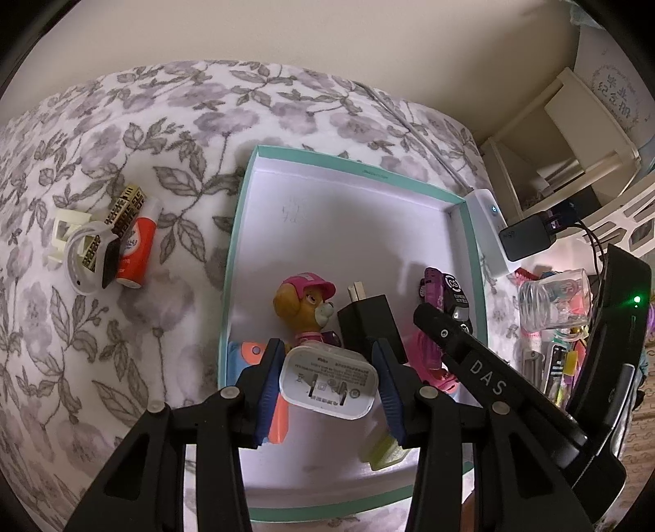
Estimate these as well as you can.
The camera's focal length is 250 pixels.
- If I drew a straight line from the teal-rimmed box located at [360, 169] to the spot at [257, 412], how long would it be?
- My estimate is 210 mm.
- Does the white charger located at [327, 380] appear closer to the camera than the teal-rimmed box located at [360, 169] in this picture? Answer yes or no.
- yes
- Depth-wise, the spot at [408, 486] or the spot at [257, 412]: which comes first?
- The spot at [257, 412] is nearer.
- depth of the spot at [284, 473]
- 149 mm, roughly.
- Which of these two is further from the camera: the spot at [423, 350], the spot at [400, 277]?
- Probably the spot at [400, 277].
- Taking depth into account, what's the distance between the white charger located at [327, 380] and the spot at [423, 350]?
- roughly 109 mm
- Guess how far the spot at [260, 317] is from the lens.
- About 176 mm.
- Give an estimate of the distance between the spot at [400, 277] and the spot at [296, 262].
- I'd say 94 mm.
